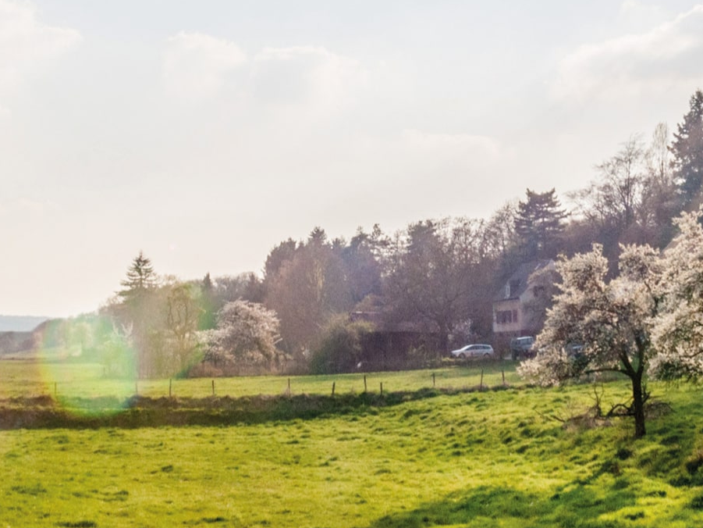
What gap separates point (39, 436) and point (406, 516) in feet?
84.9

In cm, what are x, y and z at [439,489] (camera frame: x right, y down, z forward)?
(346, 883, 3265)

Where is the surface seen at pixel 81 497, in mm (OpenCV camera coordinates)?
(-10083, 8794, 31561)

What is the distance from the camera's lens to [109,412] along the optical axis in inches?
2042

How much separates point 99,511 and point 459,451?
18.4 metres

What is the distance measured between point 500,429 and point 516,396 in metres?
8.71

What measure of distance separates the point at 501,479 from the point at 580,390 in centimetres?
1852

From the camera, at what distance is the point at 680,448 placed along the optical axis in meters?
32.8

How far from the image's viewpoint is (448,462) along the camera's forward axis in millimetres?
38657

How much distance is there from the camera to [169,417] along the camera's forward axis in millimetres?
51809

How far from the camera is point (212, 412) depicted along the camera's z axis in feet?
174

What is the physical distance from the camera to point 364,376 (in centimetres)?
7593

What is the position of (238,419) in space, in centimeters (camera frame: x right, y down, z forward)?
(-705, 982, 5272)

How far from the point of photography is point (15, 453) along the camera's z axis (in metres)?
40.5

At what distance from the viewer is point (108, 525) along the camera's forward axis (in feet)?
89.3

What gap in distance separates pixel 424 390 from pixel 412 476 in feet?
69.9

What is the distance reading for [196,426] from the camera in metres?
50.7
